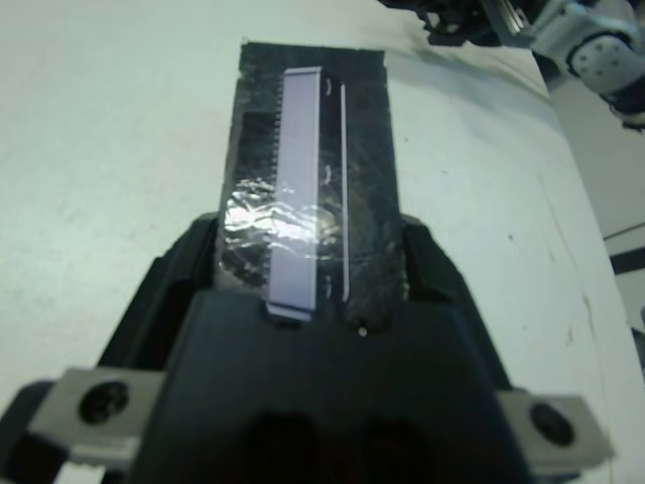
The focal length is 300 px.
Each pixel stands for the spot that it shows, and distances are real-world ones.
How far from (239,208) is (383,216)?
43 mm

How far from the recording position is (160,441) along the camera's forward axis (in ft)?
0.125

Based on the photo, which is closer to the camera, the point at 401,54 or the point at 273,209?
the point at 273,209

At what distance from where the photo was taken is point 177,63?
6.03 inches

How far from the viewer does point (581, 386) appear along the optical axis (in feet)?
0.494

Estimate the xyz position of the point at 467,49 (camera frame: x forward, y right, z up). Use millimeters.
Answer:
(280, 154, 184)

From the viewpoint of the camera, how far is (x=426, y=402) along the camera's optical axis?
44 mm

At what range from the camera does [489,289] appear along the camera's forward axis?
158 millimetres

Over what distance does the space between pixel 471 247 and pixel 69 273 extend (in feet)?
0.610

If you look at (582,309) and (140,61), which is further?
(582,309)

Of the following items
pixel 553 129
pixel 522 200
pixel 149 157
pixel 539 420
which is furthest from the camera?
pixel 553 129

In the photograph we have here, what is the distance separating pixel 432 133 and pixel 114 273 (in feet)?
0.661

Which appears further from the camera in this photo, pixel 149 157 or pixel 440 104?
pixel 440 104

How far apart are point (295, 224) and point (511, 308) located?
139 millimetres

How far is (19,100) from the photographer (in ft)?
0.385

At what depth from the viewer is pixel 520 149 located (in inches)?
9.13

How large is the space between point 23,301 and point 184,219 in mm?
57

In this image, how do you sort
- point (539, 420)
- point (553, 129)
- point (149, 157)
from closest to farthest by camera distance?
point (539, 420) → point (149, 157) → point (553, 129)

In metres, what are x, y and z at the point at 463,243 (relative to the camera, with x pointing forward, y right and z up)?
(0.167, 0.089, 0.000)

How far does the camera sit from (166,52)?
154mm

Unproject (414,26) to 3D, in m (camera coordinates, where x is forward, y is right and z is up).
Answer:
(0.264, 0.098, 0.193)

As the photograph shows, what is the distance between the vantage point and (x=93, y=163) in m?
0.117

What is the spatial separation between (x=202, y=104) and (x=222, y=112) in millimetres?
10
